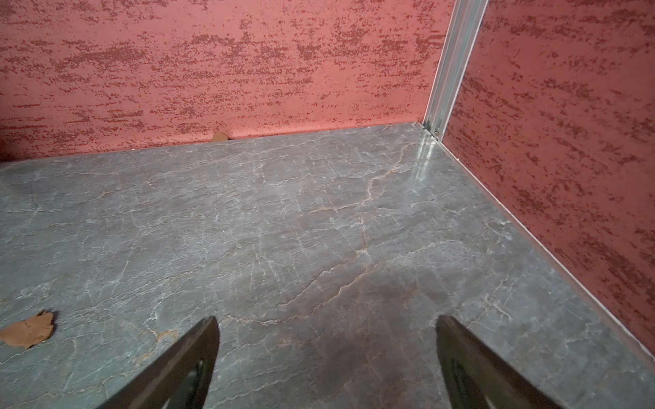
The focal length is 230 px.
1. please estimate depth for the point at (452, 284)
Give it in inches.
It's about 8.3 inches away.
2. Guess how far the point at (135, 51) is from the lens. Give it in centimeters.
I'd say 33.3 centimeters.
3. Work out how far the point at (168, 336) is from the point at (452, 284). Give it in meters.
Around 0.247 meters.
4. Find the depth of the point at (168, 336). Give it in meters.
About 0.185 meters from the camera.
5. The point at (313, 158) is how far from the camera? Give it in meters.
Its depth is about 0.360 meters.
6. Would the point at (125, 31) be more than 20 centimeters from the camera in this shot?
yes
